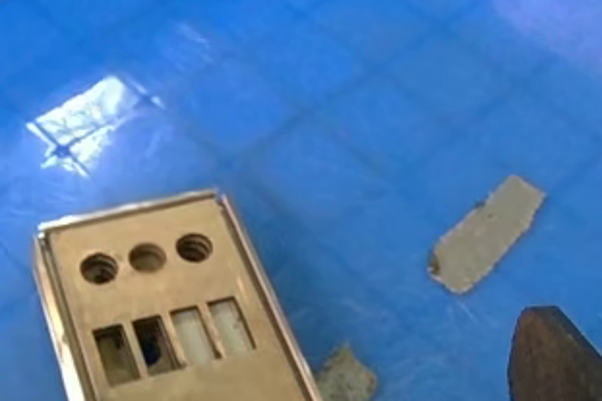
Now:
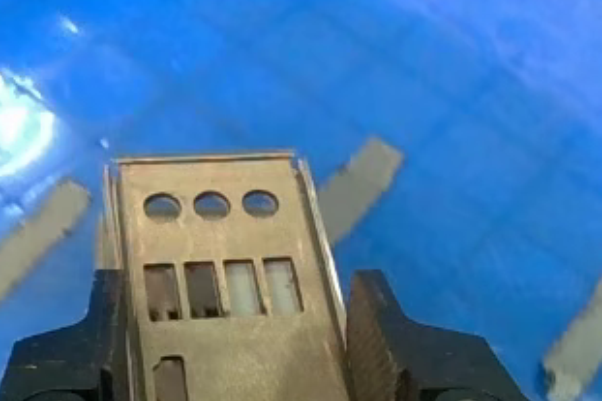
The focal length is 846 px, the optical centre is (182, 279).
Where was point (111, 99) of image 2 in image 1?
[239, 118]
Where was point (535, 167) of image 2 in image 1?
out of view
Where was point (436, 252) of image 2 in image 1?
[580, 300]
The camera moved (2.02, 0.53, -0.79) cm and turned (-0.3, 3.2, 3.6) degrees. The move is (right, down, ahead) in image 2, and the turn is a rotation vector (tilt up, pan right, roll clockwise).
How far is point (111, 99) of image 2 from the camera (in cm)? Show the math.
In image 1: (239, 118)
Lens distortion: small
With the camera's turn undone = (239, 118) rotated by (0.3, -3.2, -3.6) degrees = (181, 112)
Shift in x = 181 − 111 = 70 px
Pixels from centre = 181 − 182 = -1 px
Depth = (focal length × move right − pixels from centre × move ahead) ÷ shift = (846 × 2.02 − (-1) × (-0.79)) ÷ 70 = (1708.92 − 0.79) ÷ 70 = 1708.13 ÷ 70 = 24.4 cm
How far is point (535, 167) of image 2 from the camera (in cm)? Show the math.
In image 1: out of view, so can't triangulate
Depth by eye ≈ 23.8 cm
